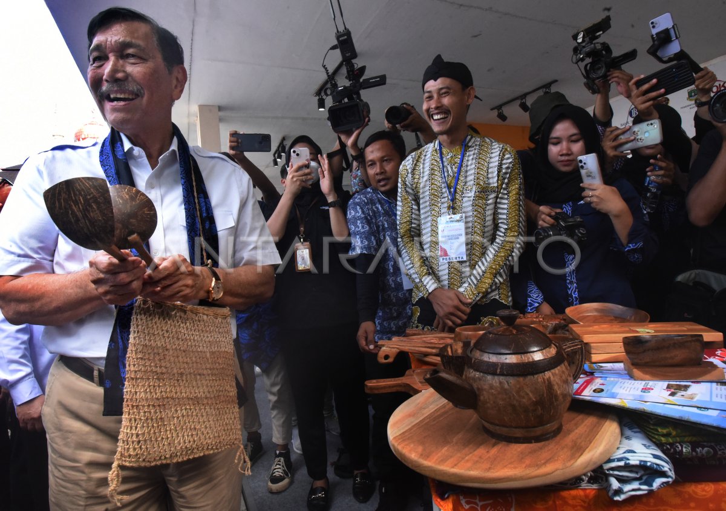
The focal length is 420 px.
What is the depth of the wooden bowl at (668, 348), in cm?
81.2
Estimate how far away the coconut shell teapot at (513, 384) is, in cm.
63.5
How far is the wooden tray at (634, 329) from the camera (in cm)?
96.3
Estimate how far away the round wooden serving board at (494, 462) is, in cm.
64.1
